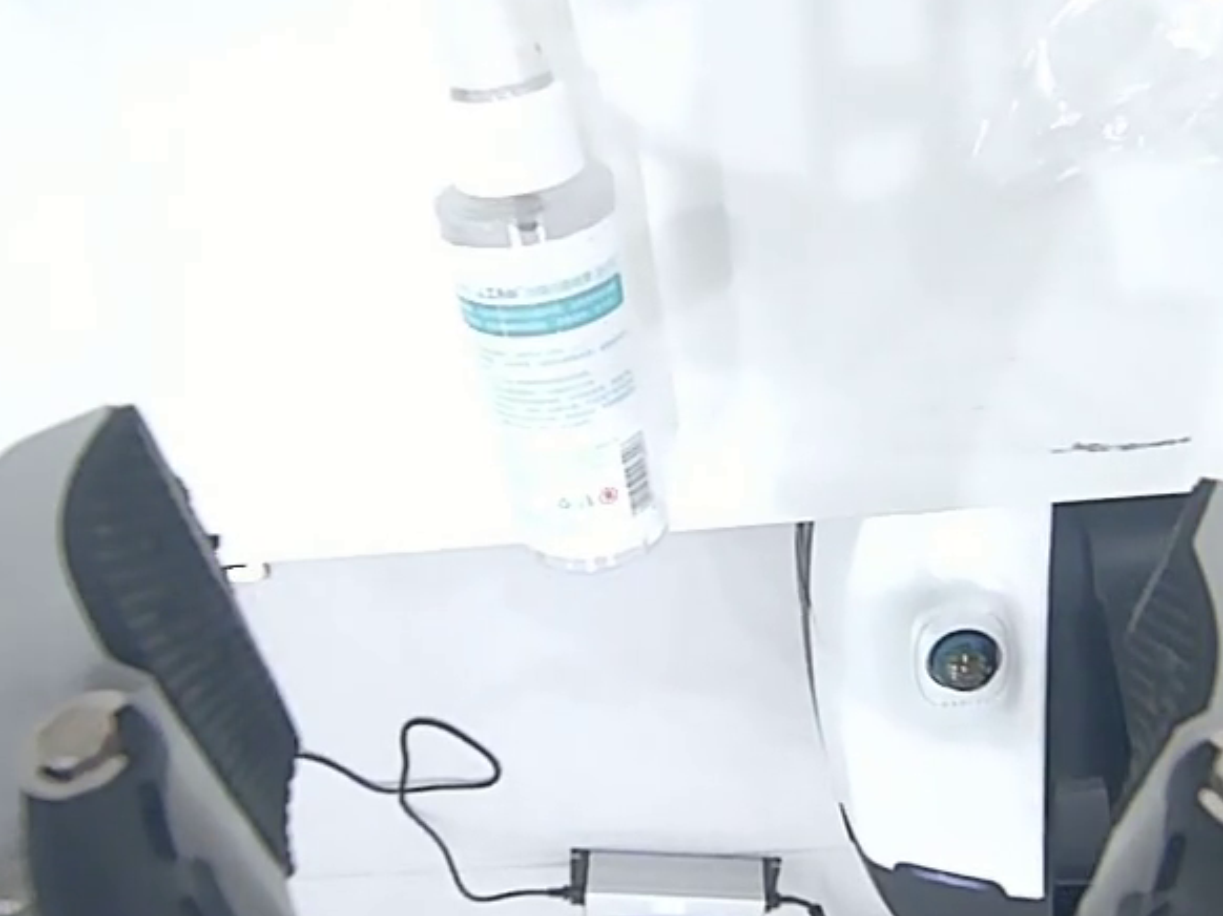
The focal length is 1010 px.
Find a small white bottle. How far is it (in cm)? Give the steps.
Location: (530, 234)
Opposite edges: (455, 271), (616, 239)
Apparent span = √((616 − 455)² + (271 − 239)²) = 164 px
Real span ≈ 3.4 cm
Depth = focal length × real span / apparent span = 1010 × 3.4 / 164 = 20.9 cm
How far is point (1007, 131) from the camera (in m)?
0.227
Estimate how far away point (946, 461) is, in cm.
27.6
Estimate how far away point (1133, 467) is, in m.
0.277
